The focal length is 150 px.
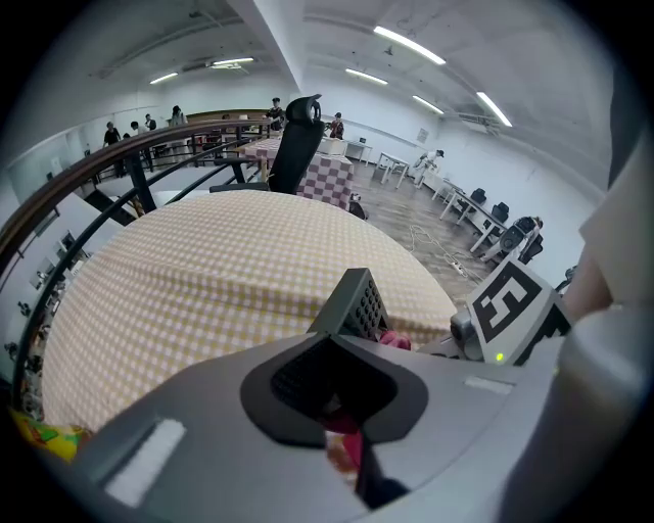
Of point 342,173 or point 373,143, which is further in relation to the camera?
point 373,143

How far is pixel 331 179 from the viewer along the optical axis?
1376mm

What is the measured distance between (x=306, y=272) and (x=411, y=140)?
27.288ft

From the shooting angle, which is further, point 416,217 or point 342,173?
point 416,217

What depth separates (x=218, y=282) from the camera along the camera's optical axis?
0.232 metres

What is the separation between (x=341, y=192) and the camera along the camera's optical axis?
1.463m

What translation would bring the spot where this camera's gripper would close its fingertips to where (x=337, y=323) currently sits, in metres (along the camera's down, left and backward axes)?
(0.000, 0.000, -0.011)

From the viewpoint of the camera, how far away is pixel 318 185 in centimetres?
142.0

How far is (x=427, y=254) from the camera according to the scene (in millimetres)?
2108

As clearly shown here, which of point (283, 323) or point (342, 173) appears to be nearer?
point (283, 323)

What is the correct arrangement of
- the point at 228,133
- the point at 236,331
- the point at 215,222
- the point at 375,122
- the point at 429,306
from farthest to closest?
the point at 375,122 → the point at 228,133 → the point at 215,222 → the point at 429,306 → the point at 236,331

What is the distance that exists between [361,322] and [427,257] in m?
2.403

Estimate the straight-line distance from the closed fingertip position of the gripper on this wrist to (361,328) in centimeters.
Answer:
3.6

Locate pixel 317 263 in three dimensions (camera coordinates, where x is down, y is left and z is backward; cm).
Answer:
(0.9, 2.1, -31.0)

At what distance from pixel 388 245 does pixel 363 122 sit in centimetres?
736.1

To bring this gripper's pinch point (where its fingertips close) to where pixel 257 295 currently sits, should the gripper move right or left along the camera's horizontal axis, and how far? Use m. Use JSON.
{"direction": "left", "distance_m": 0.121}

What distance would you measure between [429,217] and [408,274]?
12.714 feet

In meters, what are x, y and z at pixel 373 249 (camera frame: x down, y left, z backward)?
(-0.023, -0.120, -0.393)

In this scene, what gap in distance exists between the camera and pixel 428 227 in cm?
285.2

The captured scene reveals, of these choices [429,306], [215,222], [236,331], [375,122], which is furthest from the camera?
[375,122]

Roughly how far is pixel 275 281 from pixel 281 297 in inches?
1.38

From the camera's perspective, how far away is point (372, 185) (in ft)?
13.126

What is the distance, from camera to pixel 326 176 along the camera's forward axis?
1358mm

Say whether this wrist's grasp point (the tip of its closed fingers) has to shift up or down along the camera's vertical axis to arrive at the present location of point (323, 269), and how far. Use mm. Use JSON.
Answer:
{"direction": "up", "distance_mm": 32}

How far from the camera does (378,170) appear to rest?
5.553 metres

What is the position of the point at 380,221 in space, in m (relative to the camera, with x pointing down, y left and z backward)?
(-0.643, -0.910, -2.538)
